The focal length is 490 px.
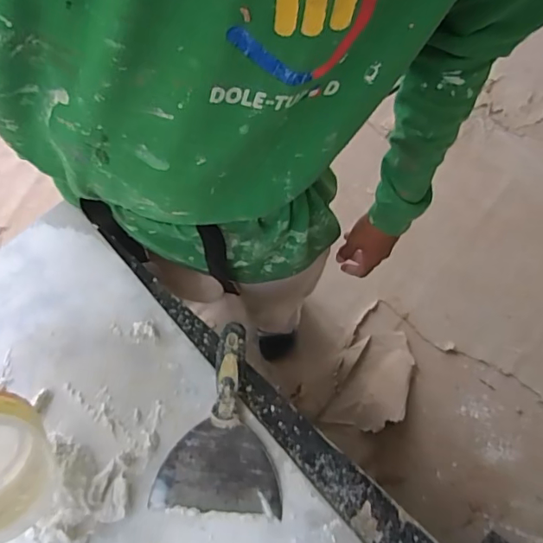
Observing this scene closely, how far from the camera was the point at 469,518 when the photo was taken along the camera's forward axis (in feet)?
4.113

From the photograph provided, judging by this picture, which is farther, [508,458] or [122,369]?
[508,458]

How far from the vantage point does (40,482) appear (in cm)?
45.5

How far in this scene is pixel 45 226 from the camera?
61.3 centimetres

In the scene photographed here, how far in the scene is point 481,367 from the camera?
136.0 cm

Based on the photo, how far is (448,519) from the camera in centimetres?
124.5

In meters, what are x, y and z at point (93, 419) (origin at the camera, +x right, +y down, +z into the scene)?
(-0.202, 0.169, 0.558)

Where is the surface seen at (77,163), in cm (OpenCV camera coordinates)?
(-14.6, -8.1, 36.8)

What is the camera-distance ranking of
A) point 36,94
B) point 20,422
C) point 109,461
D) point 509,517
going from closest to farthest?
point 36,94, point 20,422, point 109,461, point 509,517

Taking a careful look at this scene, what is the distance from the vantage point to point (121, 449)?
0.552m

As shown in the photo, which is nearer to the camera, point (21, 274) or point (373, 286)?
point (21, 274)

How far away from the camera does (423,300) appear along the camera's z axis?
1.398m

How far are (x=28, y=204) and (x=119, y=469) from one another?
1.176m

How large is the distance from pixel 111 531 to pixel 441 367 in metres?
1.038

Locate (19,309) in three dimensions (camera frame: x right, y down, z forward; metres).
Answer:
(-0.303, 0.045, 0.589)

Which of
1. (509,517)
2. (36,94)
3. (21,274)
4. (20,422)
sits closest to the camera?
(36,94)

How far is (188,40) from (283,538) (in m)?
0.500

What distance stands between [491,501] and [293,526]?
96.9cm

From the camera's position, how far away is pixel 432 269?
1.420 m

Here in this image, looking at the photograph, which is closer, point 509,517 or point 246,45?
point 246,45

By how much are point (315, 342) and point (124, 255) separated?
84.7cm

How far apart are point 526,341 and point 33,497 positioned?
1.306m

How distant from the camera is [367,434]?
1.276m
